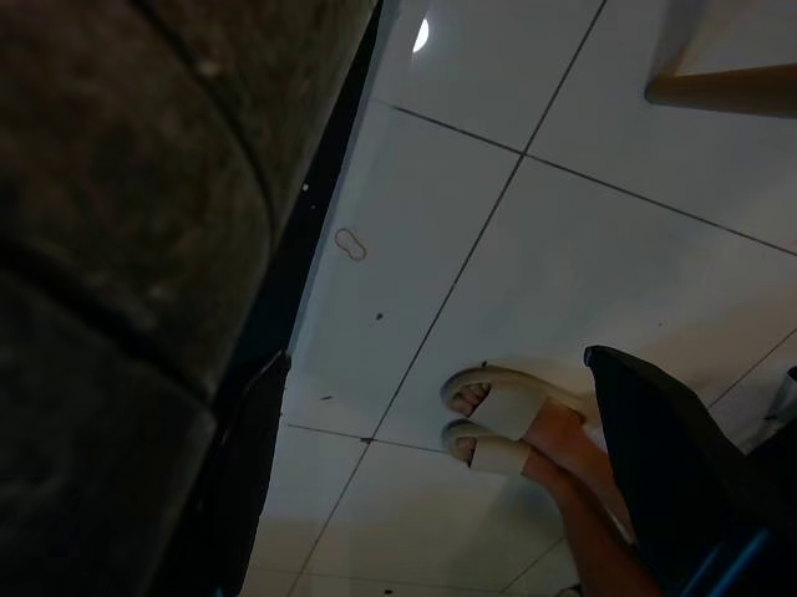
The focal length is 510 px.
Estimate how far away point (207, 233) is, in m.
0.067
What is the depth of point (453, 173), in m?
0.571
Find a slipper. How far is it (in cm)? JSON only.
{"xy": [516, 397], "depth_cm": 77.1}
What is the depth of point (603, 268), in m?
0.644
